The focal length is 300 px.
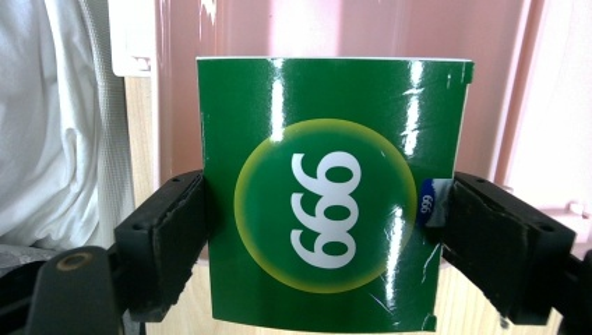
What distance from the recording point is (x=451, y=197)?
8.6 cm

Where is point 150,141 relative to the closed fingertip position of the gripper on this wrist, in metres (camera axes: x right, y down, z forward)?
(-0.132, -0.028, 0.144)

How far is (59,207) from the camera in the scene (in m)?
0.321

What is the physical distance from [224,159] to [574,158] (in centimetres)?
20.9

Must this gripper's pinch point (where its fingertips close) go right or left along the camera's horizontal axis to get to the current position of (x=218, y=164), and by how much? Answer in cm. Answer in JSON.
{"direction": "left", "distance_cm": 3.1}

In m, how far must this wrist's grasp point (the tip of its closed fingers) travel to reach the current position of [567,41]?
0.164

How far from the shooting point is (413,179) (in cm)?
8.4

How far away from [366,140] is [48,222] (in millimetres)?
382

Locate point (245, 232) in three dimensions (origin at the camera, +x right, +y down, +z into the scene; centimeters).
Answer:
(-1.5, 2.0, 9.1)

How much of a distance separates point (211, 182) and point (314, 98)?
0.039 m

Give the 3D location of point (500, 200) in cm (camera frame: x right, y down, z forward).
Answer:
(5.0, 0.8, 7.4)

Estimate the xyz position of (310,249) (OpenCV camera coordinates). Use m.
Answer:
(0.004, 0.024, 0.089)

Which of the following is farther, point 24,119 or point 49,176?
point 49,176

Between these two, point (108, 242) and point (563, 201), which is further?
point (108, 242)

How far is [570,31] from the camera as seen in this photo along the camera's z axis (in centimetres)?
16.1

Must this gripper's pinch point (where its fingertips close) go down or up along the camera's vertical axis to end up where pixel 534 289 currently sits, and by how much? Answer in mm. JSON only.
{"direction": "down", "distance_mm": 19}

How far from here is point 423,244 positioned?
0.291ft

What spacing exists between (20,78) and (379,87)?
1.036ft

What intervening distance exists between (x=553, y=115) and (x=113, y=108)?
1.172 ft

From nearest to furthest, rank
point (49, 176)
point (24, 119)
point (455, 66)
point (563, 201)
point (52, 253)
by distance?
point (455, 66), point (563, 201), point (24, 119), point (49, 176), point (52, 253)

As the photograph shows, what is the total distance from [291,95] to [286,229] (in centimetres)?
3.8

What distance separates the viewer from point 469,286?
301 mm

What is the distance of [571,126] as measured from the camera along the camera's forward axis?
17.5cm

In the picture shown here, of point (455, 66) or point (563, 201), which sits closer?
point (455, 66)

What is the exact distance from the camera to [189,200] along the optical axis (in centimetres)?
8.0

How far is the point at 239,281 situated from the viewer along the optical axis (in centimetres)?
9.5

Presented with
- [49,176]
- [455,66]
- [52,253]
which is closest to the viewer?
[455,66]
